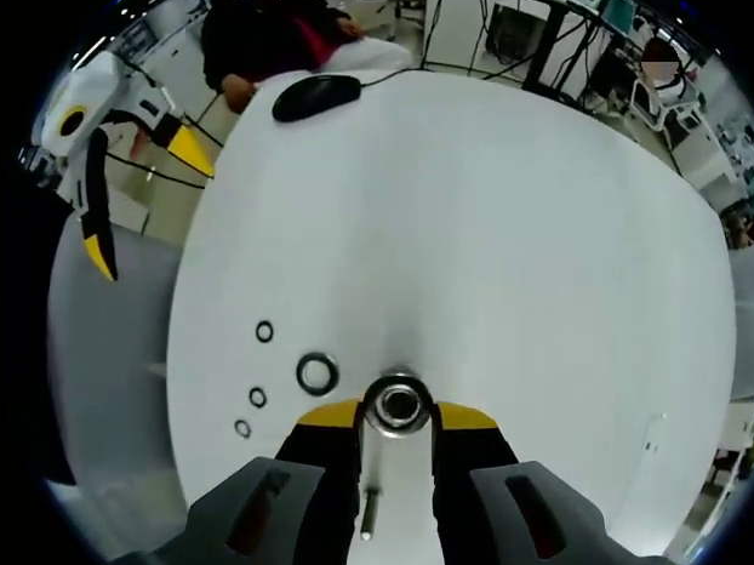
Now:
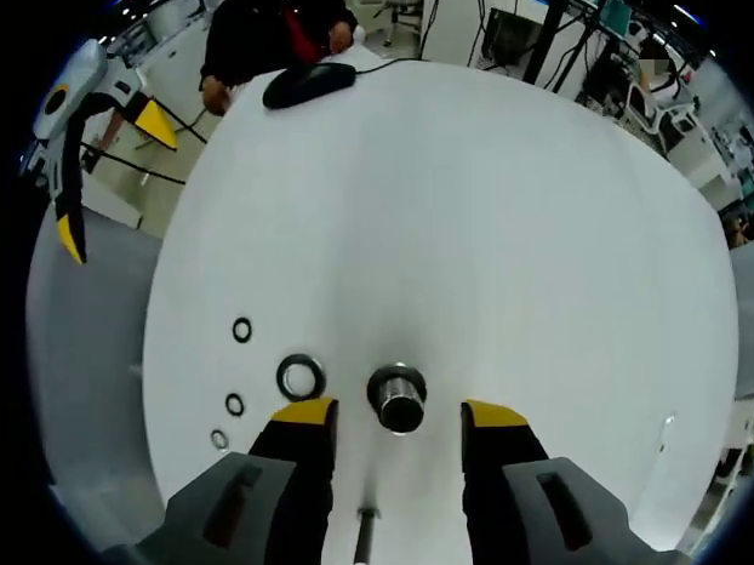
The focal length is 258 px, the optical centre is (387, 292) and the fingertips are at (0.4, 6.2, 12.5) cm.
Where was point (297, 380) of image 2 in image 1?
[314, 375]
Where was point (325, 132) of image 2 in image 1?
[334, 148]
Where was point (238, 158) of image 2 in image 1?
[253, 171]
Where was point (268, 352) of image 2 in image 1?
[288, 350]
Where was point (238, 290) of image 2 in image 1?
[255, 294]
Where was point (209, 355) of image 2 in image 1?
[232, 355]
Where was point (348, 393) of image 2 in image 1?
[359, 386]
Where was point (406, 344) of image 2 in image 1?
[409, 345]
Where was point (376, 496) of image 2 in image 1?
[380, 476]
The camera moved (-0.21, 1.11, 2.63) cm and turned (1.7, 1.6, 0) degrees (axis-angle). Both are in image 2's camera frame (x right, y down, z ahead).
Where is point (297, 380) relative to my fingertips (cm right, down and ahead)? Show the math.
In image 1: (314, 375)
Lens distortion: small
Corrected for the turn = (314, 375) rotated by (-1.7, -1.6, 0) degrees = (305, 384)
Disparity in x = 305 − 297 = 8 px, too small to triangulate
Depth by eye ≈ 16.0 cm
Right of the camera ≈ -6.2 cm
Down from the camera ≈ 6.0 cm
From the fingertips = (right, down, depth) − fingertips = (-6.2, 6.0, 16.0) − (0.4, 6.2, 12.5) = (-6.6, -0.2, 3.5) cm
Between the fingers? no
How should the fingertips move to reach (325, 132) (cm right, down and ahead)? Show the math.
In image 1: (334, 148)
Lens distortion: too large to triangulate
Depth by eye ≈ 20.6 cm
Right of the camera ≈ -6.0 cm
Down from the camera ≈ -15.2 cm
From the fingertips = (right, down, depth) − fingertips = (-6.0, -15.2, 20.6) − (0.4, 6.2, 12.5) = (-6.4, -21.4, 8.1) cm
Between the fingers? no
